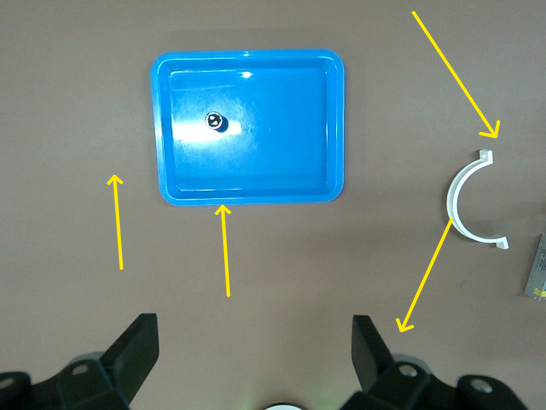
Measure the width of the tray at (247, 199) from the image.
My estimate is 33.6 cm.
